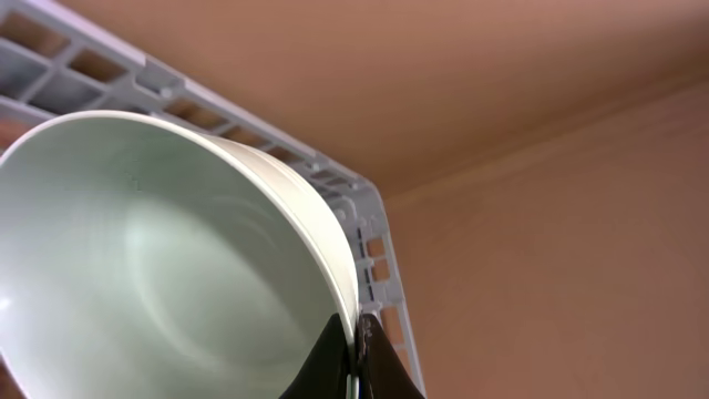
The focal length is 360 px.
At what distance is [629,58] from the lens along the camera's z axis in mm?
390

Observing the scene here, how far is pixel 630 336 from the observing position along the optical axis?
0.461 meters

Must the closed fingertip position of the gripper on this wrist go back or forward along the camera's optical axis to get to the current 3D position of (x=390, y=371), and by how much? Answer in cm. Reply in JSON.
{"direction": "back", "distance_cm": 3.2}

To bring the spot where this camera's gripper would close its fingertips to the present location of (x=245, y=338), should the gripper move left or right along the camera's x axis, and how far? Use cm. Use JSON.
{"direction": "left", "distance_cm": 4.5}

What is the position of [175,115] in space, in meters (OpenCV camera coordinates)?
(-0.139, -0.065, 0.284)

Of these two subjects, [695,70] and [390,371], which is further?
[695,70]

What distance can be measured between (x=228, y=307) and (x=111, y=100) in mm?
189

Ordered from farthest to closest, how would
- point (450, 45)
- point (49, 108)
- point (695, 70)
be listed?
1. point (695, 70)
2. point (450, 45)
3. point (49, 108)

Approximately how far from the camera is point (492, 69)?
1.160 feet

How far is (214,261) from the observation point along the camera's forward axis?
15.0 cm

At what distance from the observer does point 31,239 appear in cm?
11.5

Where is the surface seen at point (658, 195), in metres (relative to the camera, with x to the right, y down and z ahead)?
(0.413, -0.003, 0.477)

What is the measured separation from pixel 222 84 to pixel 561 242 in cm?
49.6

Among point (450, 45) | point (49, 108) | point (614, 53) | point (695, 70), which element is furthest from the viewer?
point (695, 70)

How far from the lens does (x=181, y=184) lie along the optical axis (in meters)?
0.129

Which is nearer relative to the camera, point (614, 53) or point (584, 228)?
point (614, 53)

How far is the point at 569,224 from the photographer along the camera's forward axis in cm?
52.0

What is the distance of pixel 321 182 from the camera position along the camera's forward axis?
44.7cm

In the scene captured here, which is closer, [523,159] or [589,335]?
[589,335]

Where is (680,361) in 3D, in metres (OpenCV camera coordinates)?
(0.402, 0.200, 0.435)

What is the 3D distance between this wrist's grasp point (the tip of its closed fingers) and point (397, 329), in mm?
398

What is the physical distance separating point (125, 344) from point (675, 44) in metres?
0.550

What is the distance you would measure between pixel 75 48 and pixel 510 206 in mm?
550

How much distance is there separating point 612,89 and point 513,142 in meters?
0.135

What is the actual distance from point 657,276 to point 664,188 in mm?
117

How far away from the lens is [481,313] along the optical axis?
1.803 feet

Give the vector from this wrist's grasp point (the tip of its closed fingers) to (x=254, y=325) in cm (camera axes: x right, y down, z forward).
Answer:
(-4.1, 2.0, 5.9)
